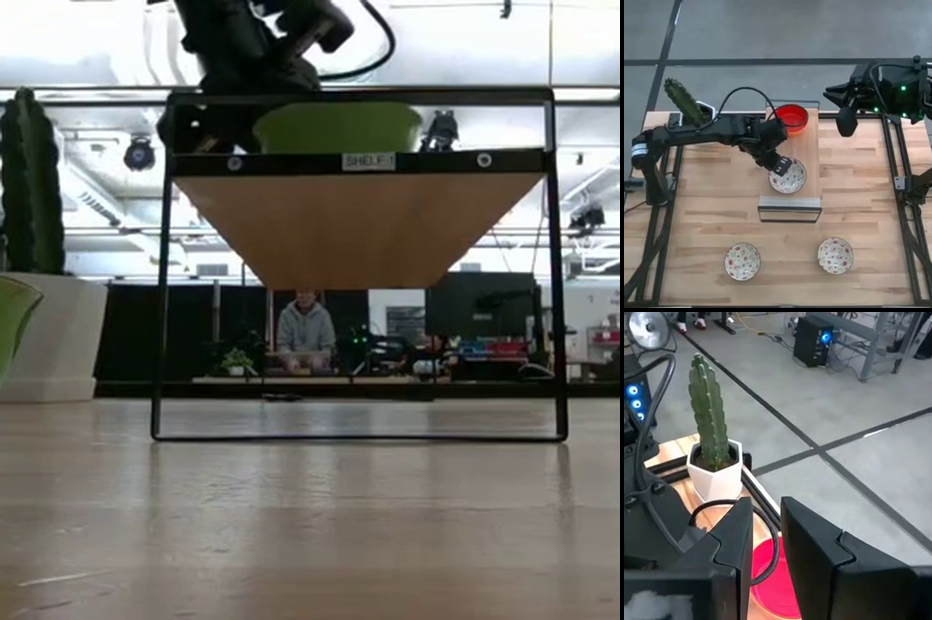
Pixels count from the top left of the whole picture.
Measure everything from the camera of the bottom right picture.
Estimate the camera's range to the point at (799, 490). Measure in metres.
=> 2.003
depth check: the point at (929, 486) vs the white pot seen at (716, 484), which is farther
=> point at (929, 486)
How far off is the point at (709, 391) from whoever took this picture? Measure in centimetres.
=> 55.4
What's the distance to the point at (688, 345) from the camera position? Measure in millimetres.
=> 3942
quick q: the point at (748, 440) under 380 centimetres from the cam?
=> yes
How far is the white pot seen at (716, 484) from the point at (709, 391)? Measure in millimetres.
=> 216
